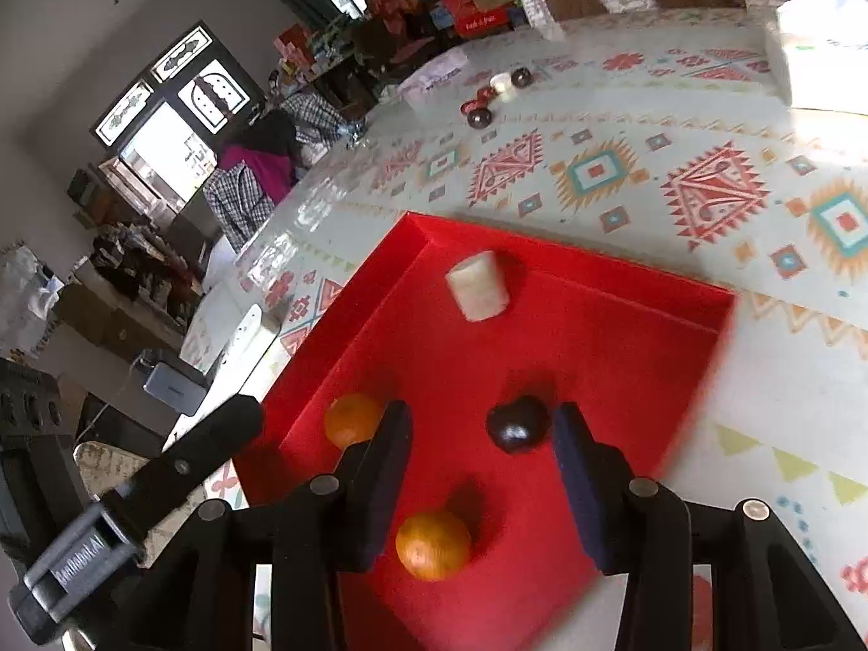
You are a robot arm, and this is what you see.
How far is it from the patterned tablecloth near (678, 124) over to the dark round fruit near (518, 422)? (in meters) About 0.252 m apart.
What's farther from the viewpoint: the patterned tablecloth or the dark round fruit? It would be the patterned tablecloth.
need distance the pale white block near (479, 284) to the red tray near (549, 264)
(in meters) It's about 0.041 m.
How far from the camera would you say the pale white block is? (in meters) Maybe 0.202 m.
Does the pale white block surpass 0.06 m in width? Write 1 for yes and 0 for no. 0
